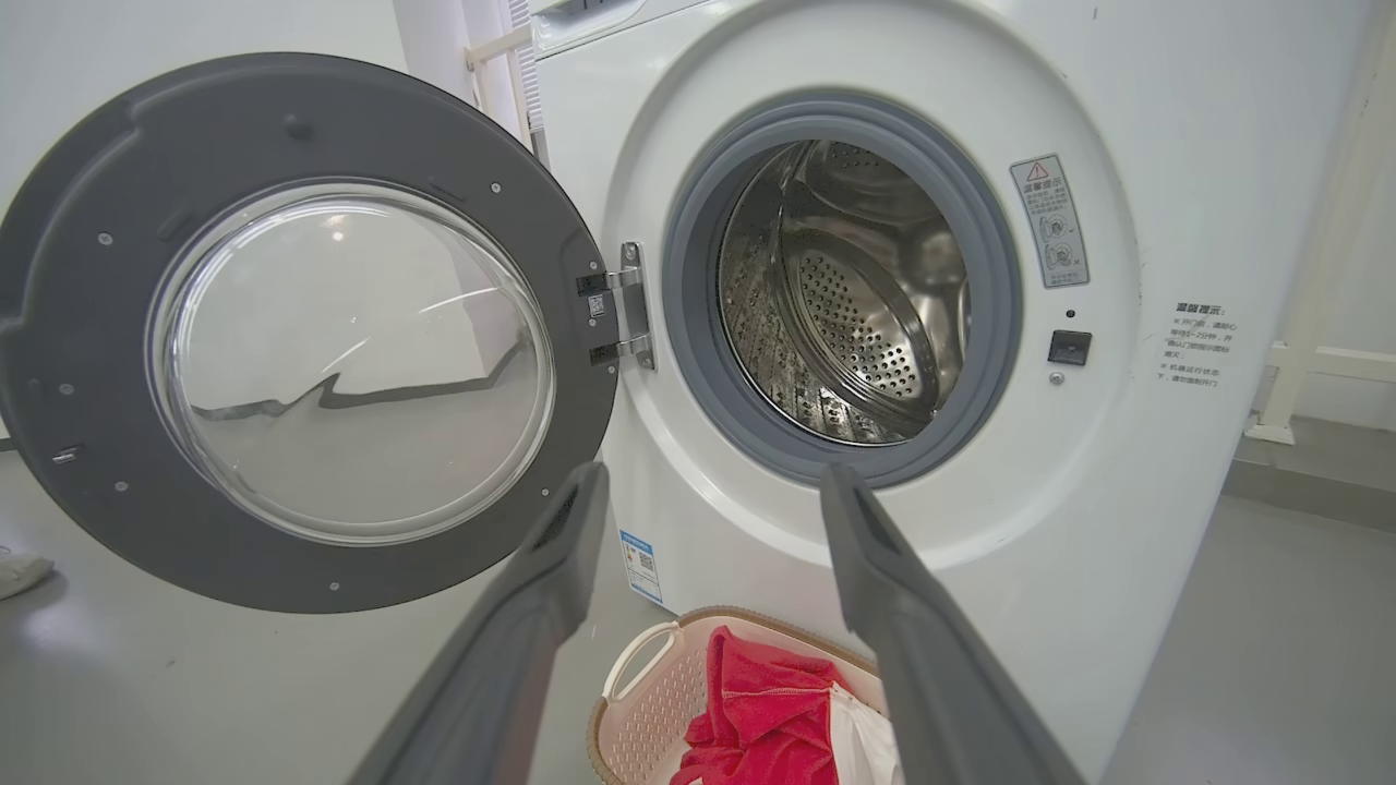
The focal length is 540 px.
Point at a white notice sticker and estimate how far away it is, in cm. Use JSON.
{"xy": [1194, 358], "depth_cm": 28.4}
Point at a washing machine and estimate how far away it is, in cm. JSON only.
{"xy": [899, 252], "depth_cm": 70.4}
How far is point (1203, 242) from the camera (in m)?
0.264
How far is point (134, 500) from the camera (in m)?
0.368
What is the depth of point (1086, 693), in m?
0.399
